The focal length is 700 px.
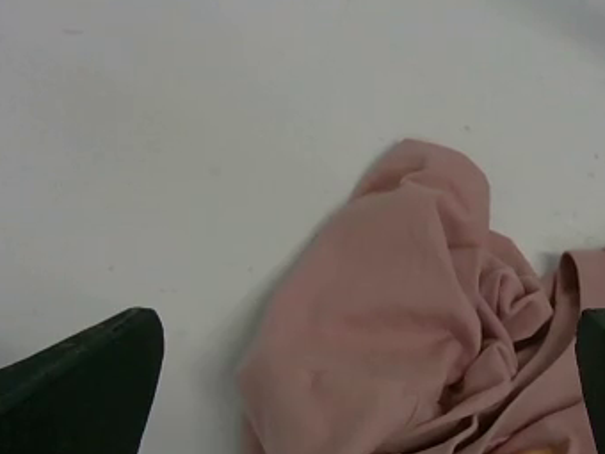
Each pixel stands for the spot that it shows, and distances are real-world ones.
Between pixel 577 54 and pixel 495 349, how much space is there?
22.9cm

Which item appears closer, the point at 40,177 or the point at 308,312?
the point at 308,312

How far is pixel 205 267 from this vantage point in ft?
1.269

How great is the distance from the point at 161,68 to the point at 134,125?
3.9cm

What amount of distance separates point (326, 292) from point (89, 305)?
0.124 metres

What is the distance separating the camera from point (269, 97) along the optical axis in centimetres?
41.9

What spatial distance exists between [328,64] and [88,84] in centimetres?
13.9

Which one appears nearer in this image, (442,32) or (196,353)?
(196,353)

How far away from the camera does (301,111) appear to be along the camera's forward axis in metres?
0.418

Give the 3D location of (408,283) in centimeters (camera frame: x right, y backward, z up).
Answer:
(5.3, -34.5, -2.8)

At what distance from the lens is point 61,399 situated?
0.111 meters

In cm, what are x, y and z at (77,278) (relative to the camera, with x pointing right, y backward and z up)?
(-11.6, -38.1, -2.7)

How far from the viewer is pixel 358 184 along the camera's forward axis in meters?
0.407

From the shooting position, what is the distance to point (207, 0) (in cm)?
43.5

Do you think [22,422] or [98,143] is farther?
[98,143]

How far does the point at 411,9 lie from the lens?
0.445 metres

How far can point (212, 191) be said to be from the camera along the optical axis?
400 millimetres

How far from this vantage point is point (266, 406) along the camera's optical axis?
32.0 centimetres

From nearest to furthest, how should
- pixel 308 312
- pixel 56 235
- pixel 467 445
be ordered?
pixel 467 445, pixel 308 312, pixel 56 235

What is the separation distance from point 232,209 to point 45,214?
9.8 cm

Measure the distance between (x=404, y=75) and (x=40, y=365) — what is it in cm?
35.4

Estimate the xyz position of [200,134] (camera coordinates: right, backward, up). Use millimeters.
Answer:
(-57, -409, 53)

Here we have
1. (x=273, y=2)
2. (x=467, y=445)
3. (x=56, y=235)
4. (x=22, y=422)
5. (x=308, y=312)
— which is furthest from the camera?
(x=273, y=2)
